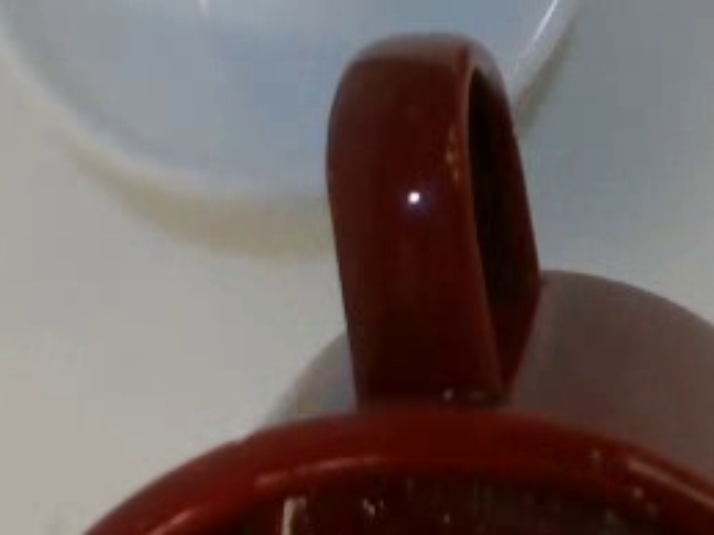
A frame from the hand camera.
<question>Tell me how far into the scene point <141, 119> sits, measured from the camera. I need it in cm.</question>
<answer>43.0 cm</answer>
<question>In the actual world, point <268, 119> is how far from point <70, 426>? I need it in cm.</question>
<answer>9.7 cm</answer>
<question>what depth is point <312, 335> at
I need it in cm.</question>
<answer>43.2 cm</answer>
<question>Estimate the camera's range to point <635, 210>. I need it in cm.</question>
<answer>40.6 cm</answer>
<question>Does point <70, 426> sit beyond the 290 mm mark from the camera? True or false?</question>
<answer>true</answer>
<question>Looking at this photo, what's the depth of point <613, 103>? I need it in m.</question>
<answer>0.410 m</answer>
